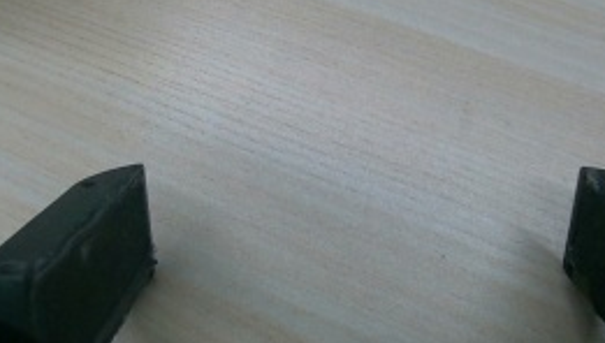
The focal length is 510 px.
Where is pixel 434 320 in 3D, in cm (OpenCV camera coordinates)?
(2.5, 2.9, 9.7)

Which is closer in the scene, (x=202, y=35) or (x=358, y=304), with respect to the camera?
(x=358, y=304)

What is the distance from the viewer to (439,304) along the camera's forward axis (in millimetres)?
98

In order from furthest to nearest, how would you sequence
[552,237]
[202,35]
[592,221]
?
[202,35]
[552,237]
[592,221]

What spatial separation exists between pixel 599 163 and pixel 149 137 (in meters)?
0.102

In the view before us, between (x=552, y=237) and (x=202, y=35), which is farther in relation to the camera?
(x=202, y=35)

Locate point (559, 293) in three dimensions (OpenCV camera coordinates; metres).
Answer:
(0.051, 0.024, 0.099)

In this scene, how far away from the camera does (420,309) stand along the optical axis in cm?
9.8

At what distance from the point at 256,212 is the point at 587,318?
0.226 ft

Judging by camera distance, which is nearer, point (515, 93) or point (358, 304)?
point (358, 304)

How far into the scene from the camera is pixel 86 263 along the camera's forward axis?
67mm

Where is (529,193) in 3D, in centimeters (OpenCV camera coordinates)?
(4.9, 0.5, 10.8)

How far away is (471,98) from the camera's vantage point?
11.9 centimetres

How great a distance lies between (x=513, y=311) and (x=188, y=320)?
2.46 inches

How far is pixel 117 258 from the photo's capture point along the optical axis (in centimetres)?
7.5

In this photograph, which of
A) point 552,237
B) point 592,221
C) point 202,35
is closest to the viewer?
point 592,221

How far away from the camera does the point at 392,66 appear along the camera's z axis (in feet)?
0.407

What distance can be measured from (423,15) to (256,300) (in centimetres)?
8.5

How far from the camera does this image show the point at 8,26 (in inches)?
5.24

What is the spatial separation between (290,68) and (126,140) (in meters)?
0.043

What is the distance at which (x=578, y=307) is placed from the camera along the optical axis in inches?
3.83

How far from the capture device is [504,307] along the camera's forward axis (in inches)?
3.84

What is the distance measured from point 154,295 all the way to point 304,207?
3.5 centimetres
